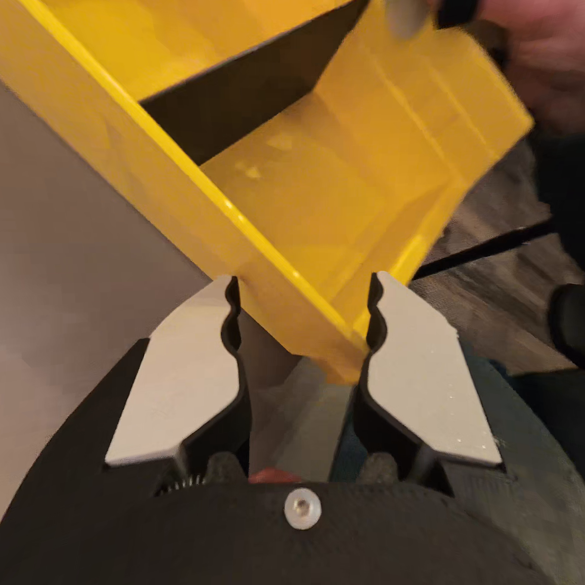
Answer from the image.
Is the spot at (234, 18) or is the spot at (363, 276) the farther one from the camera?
Probably the spot at (234, 18).

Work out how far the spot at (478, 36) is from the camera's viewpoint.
The spot at (478, 36) sits about 18.9 cm away.

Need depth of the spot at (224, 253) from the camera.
Its depth is about 13.3 cm.

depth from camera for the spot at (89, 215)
Around 17.4 cm.

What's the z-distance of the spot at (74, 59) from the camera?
The spot at (74, 59) sits about 9.6 cm away.

